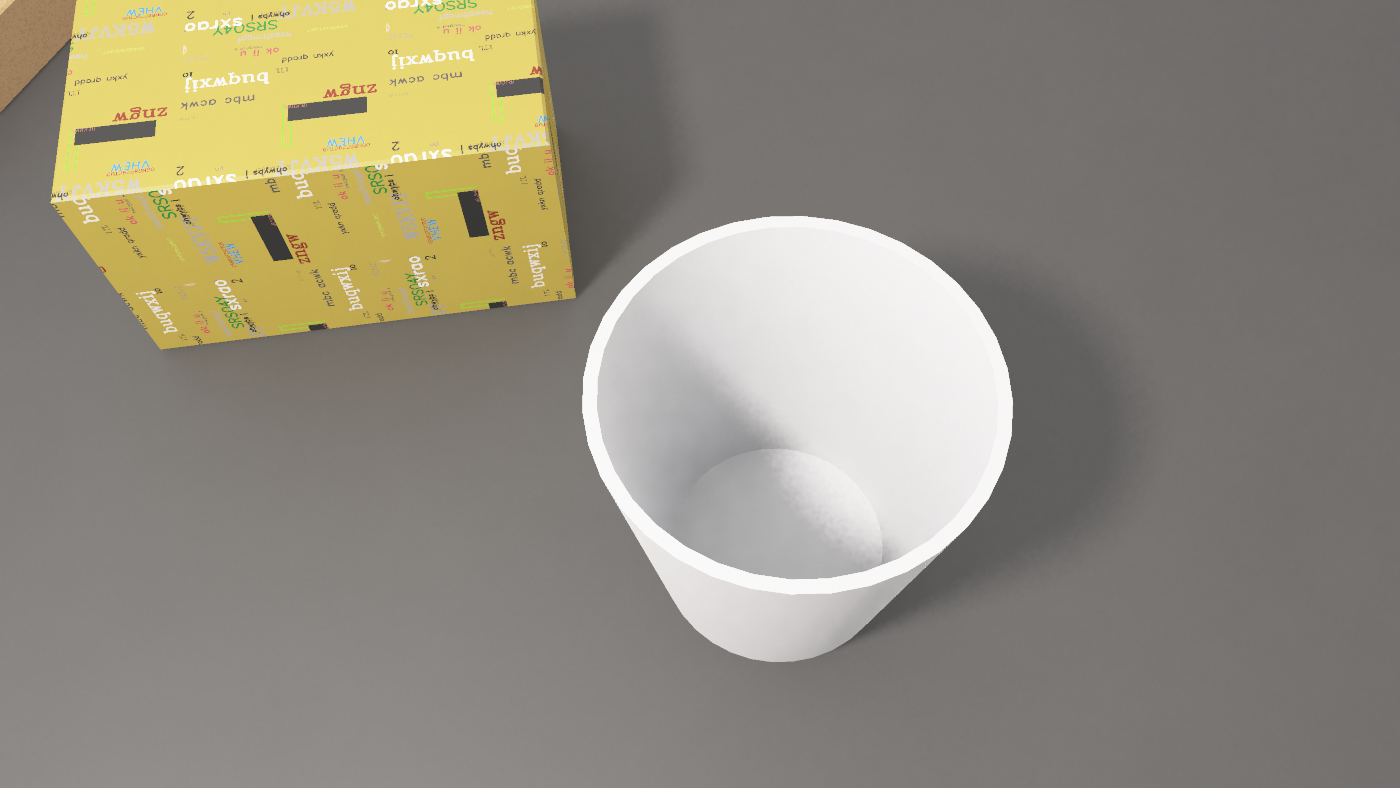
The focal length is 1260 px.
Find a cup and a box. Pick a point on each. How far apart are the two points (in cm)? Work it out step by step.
Cup: at (794, 425), depth ≈ 33.9 cm
Box: at (311, 162), depth ≈ 31.1 cm
Offset in the image plane ≈ 13.8 cm
Depth offset = 33.9 − 31.1 = 2.8 cm
Distance = √(offset in the image plane² + depth offset²) = √(13.8² + 2.8²) = 14.1 cm
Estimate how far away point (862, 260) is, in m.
0.28
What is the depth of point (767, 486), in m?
0.34
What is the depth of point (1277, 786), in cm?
30.8
